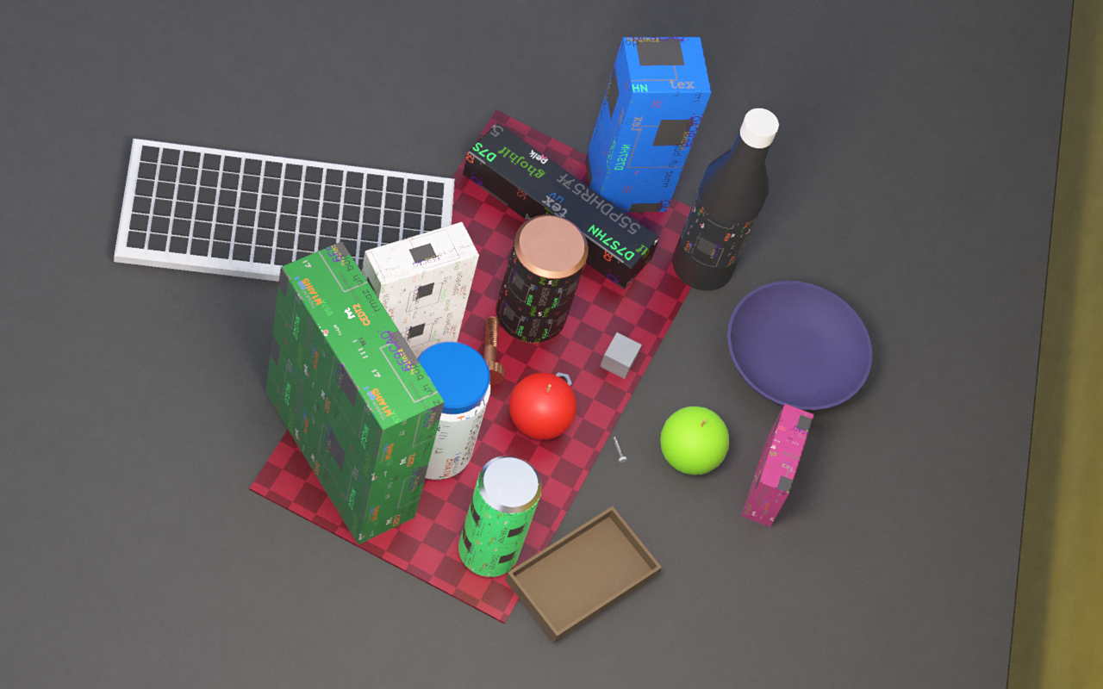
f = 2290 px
- is the bowl over 0.07 metres wide
(yes/no)
- Yes
- How wide do my fingers need to spread to hold the bottle (m)? Answer in a sentence.
- I'd put it at 0.06 metres.
- From the camera, how far is the bowl (m)? Answer in a sentence.
- The bowl sits about 2.14 metres away.
